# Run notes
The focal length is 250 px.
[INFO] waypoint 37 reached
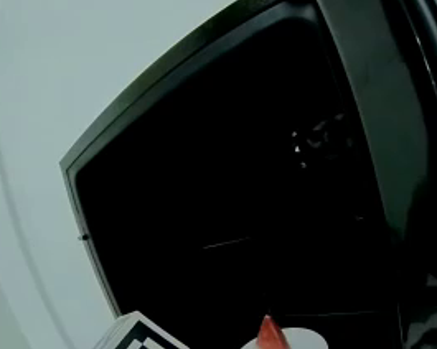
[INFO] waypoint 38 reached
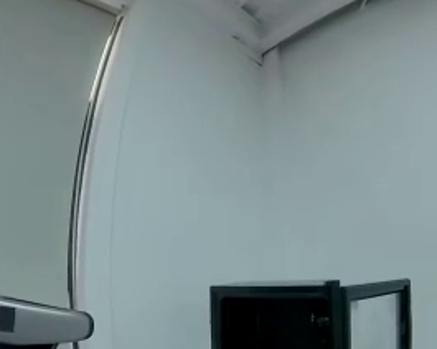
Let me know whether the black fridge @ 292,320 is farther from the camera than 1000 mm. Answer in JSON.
{"estimate": false}

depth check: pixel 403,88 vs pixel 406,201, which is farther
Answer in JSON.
{"estimate": "pixel 403,88"}

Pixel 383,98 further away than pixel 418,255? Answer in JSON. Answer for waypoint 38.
{"estimate": true}

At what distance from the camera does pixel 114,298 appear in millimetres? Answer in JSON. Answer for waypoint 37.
{"estimate_mm": 275}

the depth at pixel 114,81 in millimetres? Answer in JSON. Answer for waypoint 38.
{"estimate_mm": 1156}

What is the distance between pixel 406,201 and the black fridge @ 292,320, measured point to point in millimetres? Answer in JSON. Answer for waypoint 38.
{"estimate_mm": 779}

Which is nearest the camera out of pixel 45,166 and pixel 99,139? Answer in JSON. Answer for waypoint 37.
{"estimate": "pixel 99,139"}

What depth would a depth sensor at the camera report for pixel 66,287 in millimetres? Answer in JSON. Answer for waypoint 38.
{"estimate_mm": 910}

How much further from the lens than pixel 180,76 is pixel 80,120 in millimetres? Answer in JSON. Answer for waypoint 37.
{"estimate_mm": 515}

